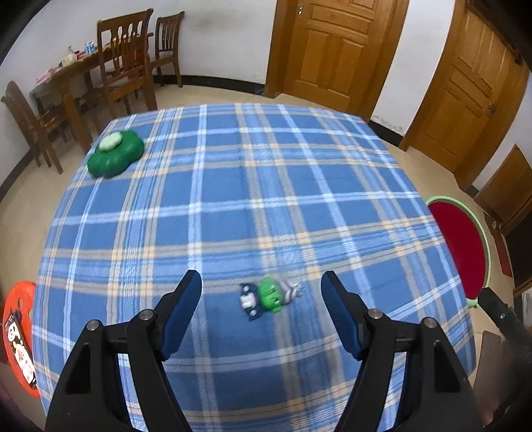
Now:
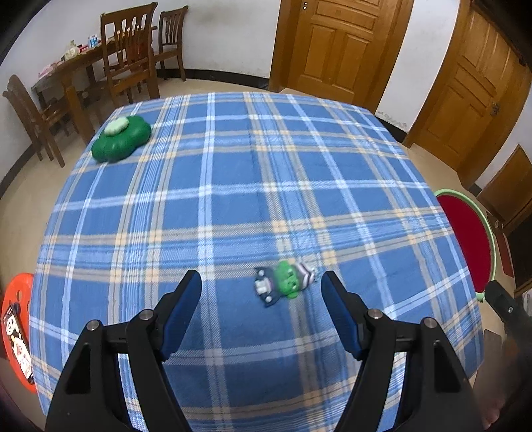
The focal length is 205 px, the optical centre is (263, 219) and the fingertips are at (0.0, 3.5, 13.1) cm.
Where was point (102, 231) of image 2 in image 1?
[99, 246]
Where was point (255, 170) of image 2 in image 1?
[244, 186]
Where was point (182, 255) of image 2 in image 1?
[174, 270]
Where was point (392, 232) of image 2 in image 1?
[379, 245]
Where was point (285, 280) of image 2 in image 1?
[268, 295]
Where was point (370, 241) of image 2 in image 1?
[356, 255]
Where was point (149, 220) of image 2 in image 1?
[143, 236]
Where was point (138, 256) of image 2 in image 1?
[133, 271]
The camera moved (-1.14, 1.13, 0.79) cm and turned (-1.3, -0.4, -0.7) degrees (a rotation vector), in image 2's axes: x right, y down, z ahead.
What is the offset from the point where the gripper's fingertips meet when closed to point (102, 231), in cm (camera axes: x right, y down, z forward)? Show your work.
In image 1: (99, 246)
Lens distortion: too large to triangulate
Depth by eye ≈ 16.2 cm
Right of the camera ≈ -16.5 cm
Down from the camera ≈ 1.2 cm
Offset = (right, down, depth) - fingertips = (-16.5, 1.2, 16.2) - (0.0, 3.5, 13.1) = (-16.5, -2.3, 3.1) cm
Is that point where the fingertips would close? no
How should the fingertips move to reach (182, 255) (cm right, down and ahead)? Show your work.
In image 1: (174, 270)
Lens distortion: small
Corrected for the turn = (174, 270) rotated by (1.3, 0.4, 0.7) degrees = (176, 264)
Shift in y = 264 - 255 = 9 px, too small to triangulate
Depth by eye ≈ 16.1 cm
Right of the camera ≈ -6.8 cm
Down from the camera ≈ 3.0 cm
Offset = (right, down, depth) - fingertips = (-6.8, 3.0, 16.1) - (0.0, 3.5, 13.1) = (-6.8, -0.5, 3.0) cm
Is that point where the fingertips would close? no
